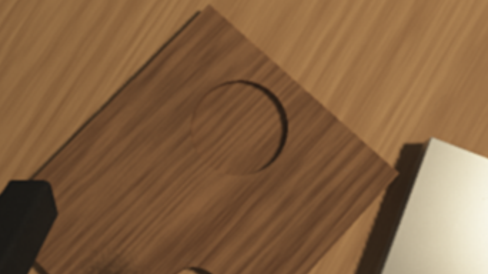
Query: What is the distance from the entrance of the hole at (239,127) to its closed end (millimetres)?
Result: 4 millimeters
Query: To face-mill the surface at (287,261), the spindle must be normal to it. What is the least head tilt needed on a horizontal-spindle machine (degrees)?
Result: 90 degrees
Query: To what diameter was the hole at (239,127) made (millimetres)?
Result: 40 millimeters
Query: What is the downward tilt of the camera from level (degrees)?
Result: 78 degrees
